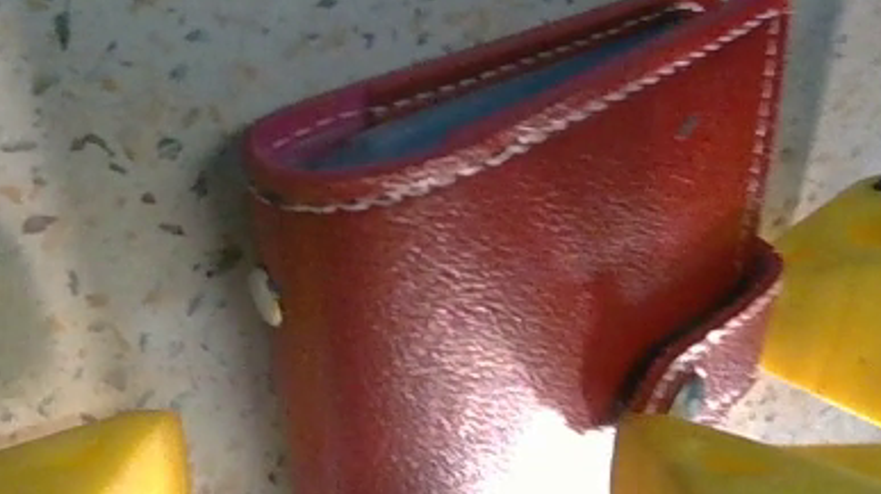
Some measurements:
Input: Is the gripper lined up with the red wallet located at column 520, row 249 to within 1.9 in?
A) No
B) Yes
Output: B) Yes
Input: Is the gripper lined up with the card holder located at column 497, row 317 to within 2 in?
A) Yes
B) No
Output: A) Yes
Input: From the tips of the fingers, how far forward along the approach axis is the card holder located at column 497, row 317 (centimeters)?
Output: 0.8 cm
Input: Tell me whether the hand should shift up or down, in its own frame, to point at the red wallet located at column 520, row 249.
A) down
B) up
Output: B) up
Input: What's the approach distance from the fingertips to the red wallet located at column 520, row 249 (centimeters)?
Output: 1.0 cm
